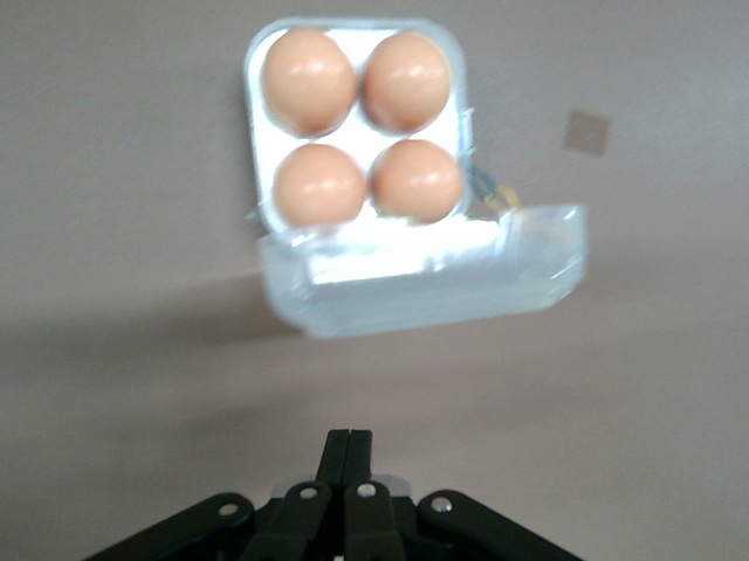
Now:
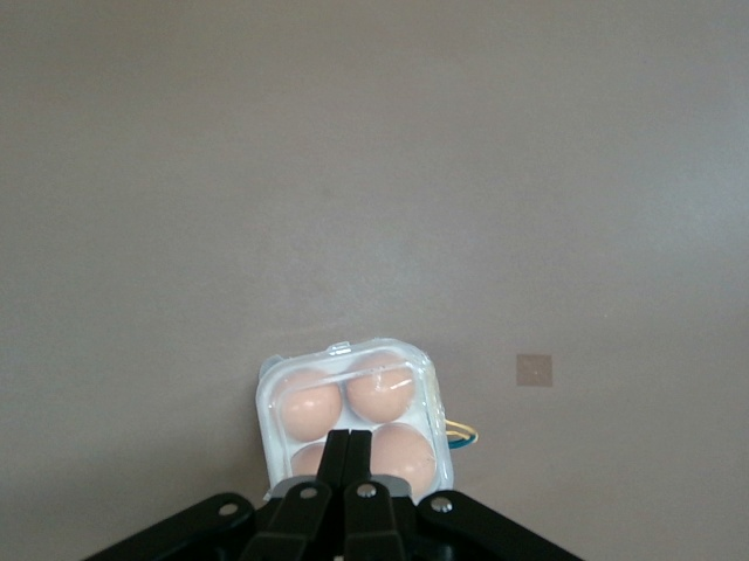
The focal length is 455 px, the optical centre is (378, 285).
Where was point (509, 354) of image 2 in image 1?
[562, 106]
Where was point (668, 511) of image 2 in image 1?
[692, 319]
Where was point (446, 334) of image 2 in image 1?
[492, 63]
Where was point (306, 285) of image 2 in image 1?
out of view
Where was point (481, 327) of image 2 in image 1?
[536, 64]
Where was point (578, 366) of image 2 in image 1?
[639, 140]
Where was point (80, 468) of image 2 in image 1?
[18, 133]
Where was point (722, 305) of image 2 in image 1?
out of view
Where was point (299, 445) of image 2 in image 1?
[295, 137]
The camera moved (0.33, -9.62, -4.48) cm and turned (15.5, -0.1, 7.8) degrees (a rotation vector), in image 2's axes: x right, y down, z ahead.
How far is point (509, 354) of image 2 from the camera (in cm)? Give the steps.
Match in image 1: (562, 106)
Lens distortion: small
With the camera's turn undone = (562, 106) rotated by (-15.5, 0.1, -7.8) degrees = (534, 216)
Shift in y = 216 - 354 = -138 px
Pixels from centre = 216 - 285 = -69 px
Depth = (focal length * move down - pixels from centre * move ahead) / shift = (455 * (-9.62) - (-69) * (-4.48)) / (-138) = (-4377.1 - 309.12) / (-138) = -4686.22 / (-138) = 34.0 cm
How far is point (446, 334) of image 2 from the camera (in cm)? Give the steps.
Match in image 1: (492, 63)
Lens distortion: small
With the camera's turn undone = (492, 63) rotated by (-15.5, 0.1, -7.8) degrees = (462, 188)
Shift in y = 188 - 334 = -146 px
Pixels from centre = 188 - 285 = -97 px
Depth = (focal length * move down - pixels from centre * move ahead) / shift = (455 * (-9.62) - (-97) * (-4.48)) / (-146) = (-4377.1 - 434.56) / (-146) = -4811.66 / (-146) = 33.0 cm
